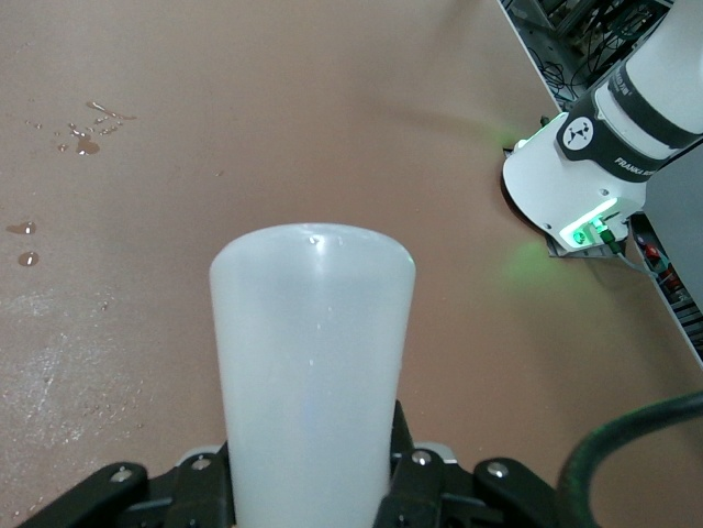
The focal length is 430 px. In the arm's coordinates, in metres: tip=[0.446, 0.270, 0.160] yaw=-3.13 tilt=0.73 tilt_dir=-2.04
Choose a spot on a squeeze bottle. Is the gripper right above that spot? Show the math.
Squeeze bottle: pixel (312, 362)
Spot straight below the gripper: (326, 420)
Offset right in the picture ~ -0.023 m
Offset up in the picture ~ 0.004 m
Picture right, in the arm's axes = (cos(yaw), sin(yaw)) = (cos(-3.13), sin(-3.13)) = (-1.000, -0.012)
Picture up, in the arm's axes = (-sin(yaw), cos(yaw)) = (0.012, -1.000)
Move = offset right * picture right + offset up * picture up = -0.023 * (-1.000, -0.012) + 0.004 * (0.012, -1.000) = (0.023, -0.004) m
New position = tip + move = (0.446, 0.270) + (0.023, -0.004) = (0.469, 0.266) m
Length of the move = sqrt(0.023**2 + (-0.004)**2) = 0.023 m
Lined up (within 0.02 m)? 0.023 >= 0.02, so no
